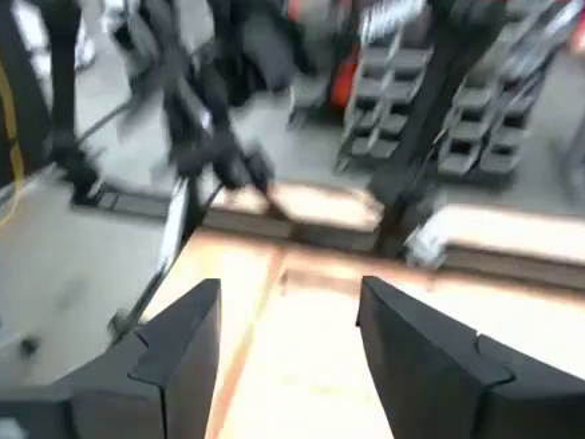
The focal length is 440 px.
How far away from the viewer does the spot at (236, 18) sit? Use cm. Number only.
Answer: 38.5
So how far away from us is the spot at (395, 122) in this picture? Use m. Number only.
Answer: 2.288
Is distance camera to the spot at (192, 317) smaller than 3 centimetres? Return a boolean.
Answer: False
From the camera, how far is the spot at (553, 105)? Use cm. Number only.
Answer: 309.4
